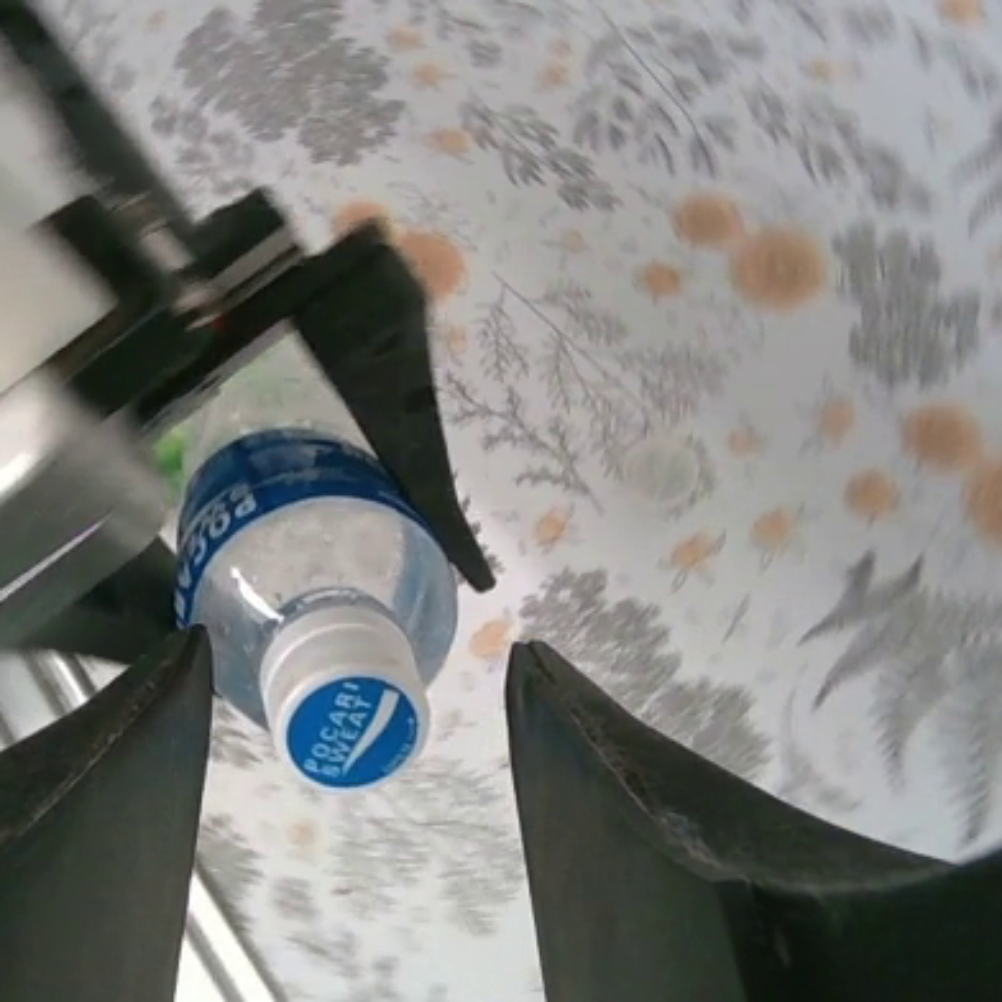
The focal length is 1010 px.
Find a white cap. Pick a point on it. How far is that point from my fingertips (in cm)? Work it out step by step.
Where the fingertips would meet: pixel (358, 657), depth ≈ 14.9 cm
White cap: pixel (346, 704), depth ≈ 18.0 cm
Ahead = object depth − fingertip depth = 18.0 − 14.9 = 3.1 cm
Right of the fingertips ≈ -0.3 cm
Down from the fingertips ≈ 1.3 cm
Straight-line distance = √(ahead² + right² + down²) = √(3.1² + (-0.3)² + 1.3²) = 3.4 cm
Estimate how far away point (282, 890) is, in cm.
44.1
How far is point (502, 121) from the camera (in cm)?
52.9
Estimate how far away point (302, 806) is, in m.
0.449
